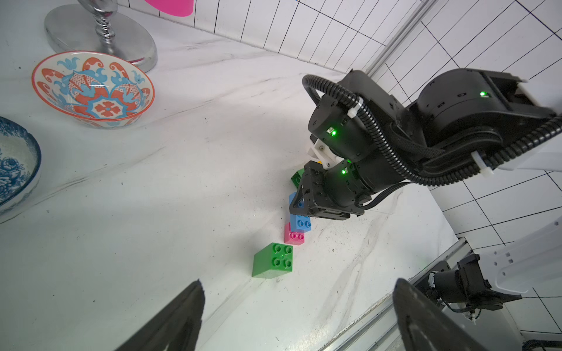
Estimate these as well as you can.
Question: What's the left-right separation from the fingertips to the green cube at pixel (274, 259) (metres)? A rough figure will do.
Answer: 0.02 to the left

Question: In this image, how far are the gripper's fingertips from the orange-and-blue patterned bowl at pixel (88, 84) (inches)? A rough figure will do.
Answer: 16

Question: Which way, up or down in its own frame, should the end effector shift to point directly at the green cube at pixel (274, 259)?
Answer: down

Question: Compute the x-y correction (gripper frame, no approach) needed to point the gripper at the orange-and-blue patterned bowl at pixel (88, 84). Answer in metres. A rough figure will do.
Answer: 0.31 to the left; 0.07 up

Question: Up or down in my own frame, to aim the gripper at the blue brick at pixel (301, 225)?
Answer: down

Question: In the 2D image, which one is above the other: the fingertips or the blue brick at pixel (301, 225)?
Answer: the blue brick at pixel (301, 225)

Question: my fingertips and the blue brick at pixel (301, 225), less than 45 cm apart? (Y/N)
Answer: Y

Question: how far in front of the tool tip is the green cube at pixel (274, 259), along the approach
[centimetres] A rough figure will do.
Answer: 12

